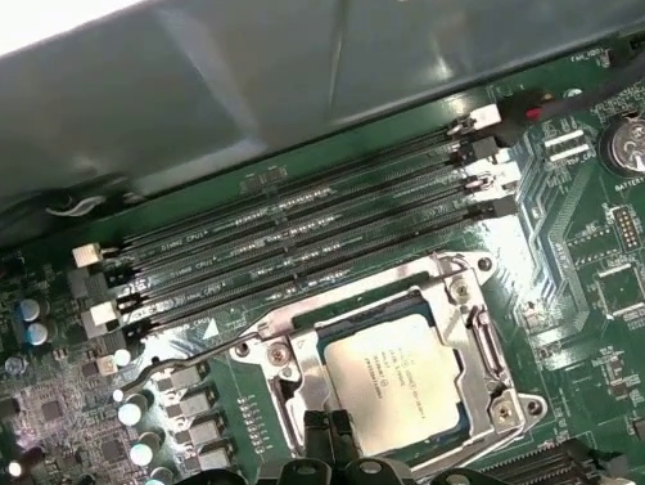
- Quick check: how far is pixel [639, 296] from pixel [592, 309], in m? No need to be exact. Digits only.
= 0.02
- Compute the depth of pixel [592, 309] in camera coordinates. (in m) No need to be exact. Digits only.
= 0.19
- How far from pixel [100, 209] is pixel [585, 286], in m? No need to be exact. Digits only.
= 0.18
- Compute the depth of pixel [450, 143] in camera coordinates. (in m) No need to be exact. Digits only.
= 0.18
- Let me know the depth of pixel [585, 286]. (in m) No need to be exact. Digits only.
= 0.19
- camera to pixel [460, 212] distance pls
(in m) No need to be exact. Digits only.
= 0.18
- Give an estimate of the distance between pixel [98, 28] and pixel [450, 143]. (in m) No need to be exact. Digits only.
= 0.14
